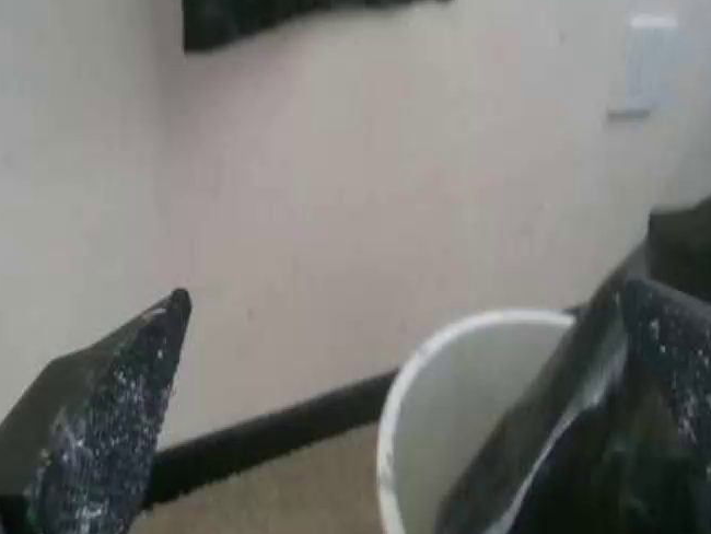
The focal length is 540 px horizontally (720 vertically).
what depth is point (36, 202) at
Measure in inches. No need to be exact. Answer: The camera sees point (36, 202) at a depth of 17 in.
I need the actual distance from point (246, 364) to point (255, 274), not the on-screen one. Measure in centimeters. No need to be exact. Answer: The real-world distance between point (246, 364) and point (255, 274) is approximately 9 cm.
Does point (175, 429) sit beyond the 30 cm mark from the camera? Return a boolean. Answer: True
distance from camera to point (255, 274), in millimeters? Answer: Point (255, 274) has a depth from the camera of 555 mm.
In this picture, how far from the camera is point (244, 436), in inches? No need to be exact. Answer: Point (244, 436) has a depth from the camera of 25 in.
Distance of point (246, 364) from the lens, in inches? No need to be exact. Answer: The distance between the lens and point (246, 364) is 23 in.
